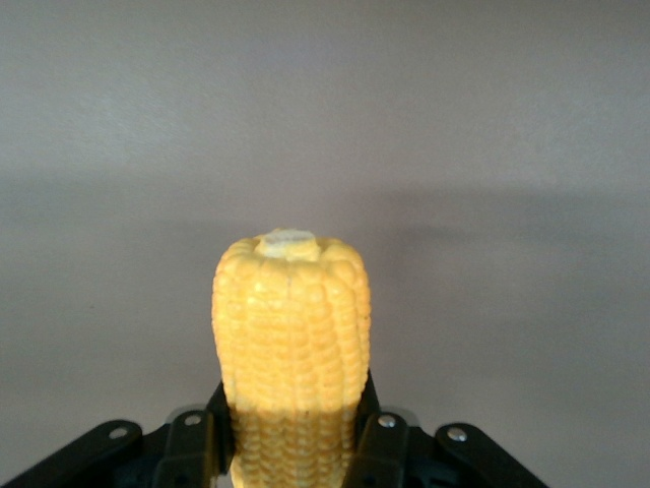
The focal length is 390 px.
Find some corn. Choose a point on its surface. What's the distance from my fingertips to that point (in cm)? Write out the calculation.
Where the fingertips would meet: at (301, 388), depth ~ 16.4 cm
Corn: at (291, 294), depth ~ 10.7 cm
Ahead = object depth - fingertip depth = 10.7 - 16.4 = -5.7 cm
Right of the fingertips ~ 0.1 cm
Down from the fingertips ~ -4.6 cm
Distance = sqrt(ahead**2 + right**2 + down**2) = sqrt((-5.7)**2 + 0.1**2 + (-4.6)**2) = 7.3 cm
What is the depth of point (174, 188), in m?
0.226
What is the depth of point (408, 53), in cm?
20.7
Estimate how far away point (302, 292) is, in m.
0.108
